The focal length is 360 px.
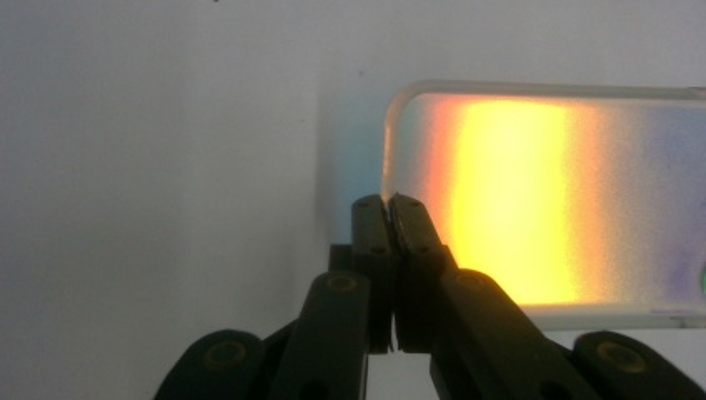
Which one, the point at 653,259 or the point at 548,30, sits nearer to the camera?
the point at 653,259

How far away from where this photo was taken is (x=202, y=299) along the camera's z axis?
0.120m

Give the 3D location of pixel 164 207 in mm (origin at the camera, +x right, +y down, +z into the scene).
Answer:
(-60, 2, 116)

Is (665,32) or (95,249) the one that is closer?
(95,249)

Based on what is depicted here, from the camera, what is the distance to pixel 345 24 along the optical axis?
0.429ft

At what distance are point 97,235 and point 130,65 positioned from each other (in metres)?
0.053

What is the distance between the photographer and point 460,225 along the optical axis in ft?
0.329

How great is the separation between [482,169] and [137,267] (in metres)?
0.108

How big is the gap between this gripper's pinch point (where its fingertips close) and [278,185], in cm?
3.9

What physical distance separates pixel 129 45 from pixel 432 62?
105mm

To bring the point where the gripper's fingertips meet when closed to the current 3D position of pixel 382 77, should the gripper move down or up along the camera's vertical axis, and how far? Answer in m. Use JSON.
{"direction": "up", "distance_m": 0.052}

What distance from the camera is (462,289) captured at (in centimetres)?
6.6

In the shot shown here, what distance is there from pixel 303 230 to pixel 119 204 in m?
0.059

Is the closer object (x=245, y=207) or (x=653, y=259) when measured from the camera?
(x=653, y=259)

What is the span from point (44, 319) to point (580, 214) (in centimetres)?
15.7

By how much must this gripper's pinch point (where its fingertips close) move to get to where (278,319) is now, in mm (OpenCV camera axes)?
(-35, 35, 14)

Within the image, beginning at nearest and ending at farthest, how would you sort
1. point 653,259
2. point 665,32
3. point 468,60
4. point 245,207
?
point 653,259
point 245,207
point 468,60
point 665,32

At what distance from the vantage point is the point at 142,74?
0.112 metres

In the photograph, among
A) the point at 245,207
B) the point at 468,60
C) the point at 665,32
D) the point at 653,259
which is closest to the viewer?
the point at 653,259

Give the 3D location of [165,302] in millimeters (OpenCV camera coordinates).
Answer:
(-61, 33, 117)

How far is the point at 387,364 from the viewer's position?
13.9 cm

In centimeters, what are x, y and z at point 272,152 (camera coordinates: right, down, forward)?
(-2.8, -1.6, 12.5)

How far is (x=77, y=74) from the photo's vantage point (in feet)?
0.352

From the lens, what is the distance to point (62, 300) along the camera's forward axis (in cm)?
10.9

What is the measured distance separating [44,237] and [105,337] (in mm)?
35

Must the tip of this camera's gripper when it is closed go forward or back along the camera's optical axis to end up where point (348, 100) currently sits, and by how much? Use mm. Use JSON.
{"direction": "forward", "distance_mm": 20}

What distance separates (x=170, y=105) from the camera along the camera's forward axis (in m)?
0.115
